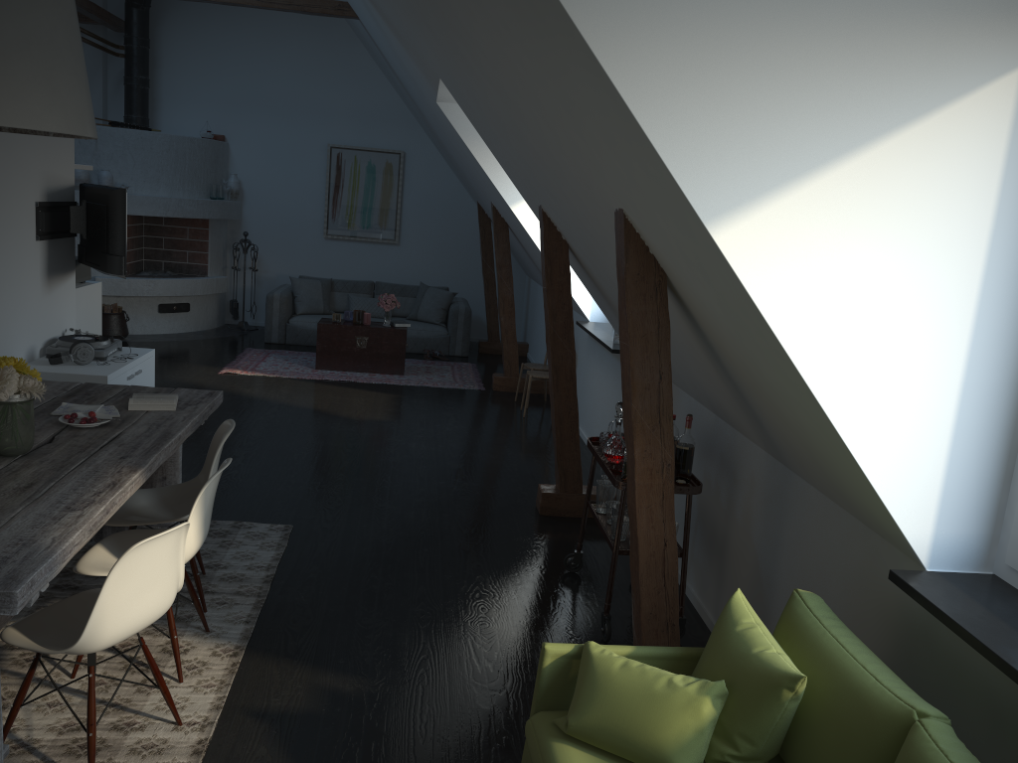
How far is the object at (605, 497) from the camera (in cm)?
435.3
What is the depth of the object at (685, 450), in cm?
391.1
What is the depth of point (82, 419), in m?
3.703
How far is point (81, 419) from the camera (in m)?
3.722
